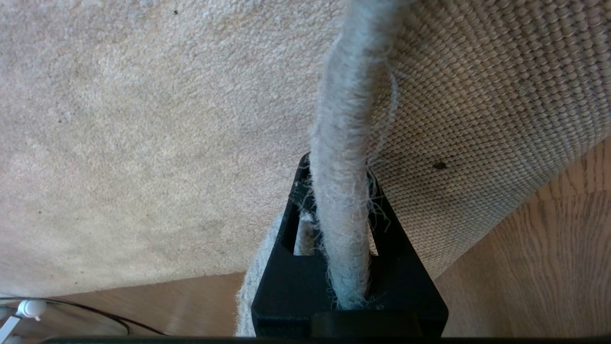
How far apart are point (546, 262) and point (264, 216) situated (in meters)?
0.353

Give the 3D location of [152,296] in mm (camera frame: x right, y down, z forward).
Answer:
(-317, 246, 623)

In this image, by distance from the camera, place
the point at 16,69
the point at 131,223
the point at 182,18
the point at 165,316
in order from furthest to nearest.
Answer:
the point at 165,316
the point at 131,223
the point at 16,69
the point at 182,18

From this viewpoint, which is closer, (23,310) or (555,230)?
(555,230)

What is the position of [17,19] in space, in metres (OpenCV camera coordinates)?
(-0.199, -0.106, 0.212)

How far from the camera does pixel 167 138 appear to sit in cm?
27.5

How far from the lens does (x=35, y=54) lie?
0.753ft

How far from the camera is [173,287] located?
569mm

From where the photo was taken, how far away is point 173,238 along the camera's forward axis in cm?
41.0

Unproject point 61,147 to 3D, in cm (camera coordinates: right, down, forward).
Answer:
(-24.5, -2.7, 30.4)

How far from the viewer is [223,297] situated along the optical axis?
1.862ft

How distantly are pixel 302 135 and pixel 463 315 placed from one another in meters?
0.485

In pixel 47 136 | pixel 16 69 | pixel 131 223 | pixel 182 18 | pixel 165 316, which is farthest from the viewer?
pixel 165 316

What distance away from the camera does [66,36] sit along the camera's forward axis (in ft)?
0.708

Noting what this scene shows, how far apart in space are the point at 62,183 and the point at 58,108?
126 mm

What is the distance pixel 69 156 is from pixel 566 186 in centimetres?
48.4

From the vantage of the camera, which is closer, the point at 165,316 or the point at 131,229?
the point at 131,229

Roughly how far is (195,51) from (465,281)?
45.1cm

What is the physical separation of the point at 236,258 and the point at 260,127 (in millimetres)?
238

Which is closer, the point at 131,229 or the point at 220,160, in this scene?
the point at 220,160

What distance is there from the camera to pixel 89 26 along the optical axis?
207 millimetres

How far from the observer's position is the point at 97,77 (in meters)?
0.237

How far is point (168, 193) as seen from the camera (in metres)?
0.336
